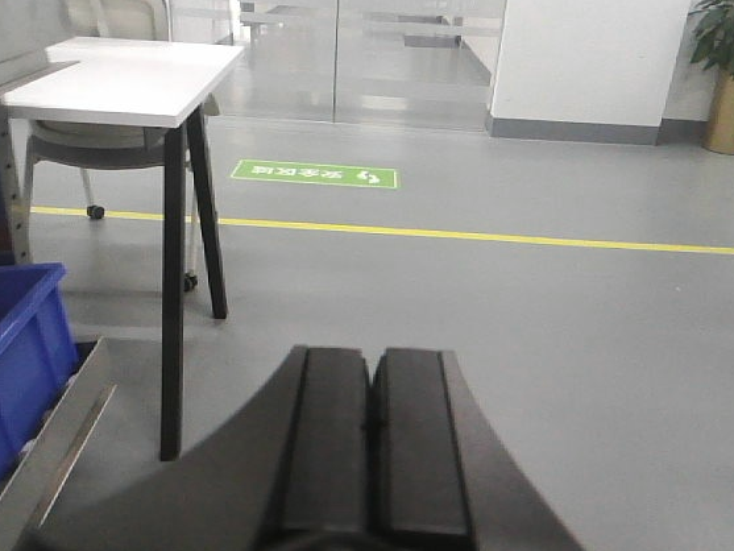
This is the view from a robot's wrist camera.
Which is nearer to us in this shot, the blue plastic bin located at (4, 373) or the surface at (294, 215)?
blue plastic bin located at (4, 373)
Find the real distance, not the image one, between the surface at (482, 320) and the blue plastic bin located at (4, 373). (in m)
1.36
What is the depth value of the surface at (703, 16), in m?
3.65
In the actual world, the surface at (435, 154) is how far from the surface at (355, 195), in m?
0.82
What's the difference between how far the surface at (435, 154) is and how far the surface at (395, 369) is from the camera, in m?
3.38
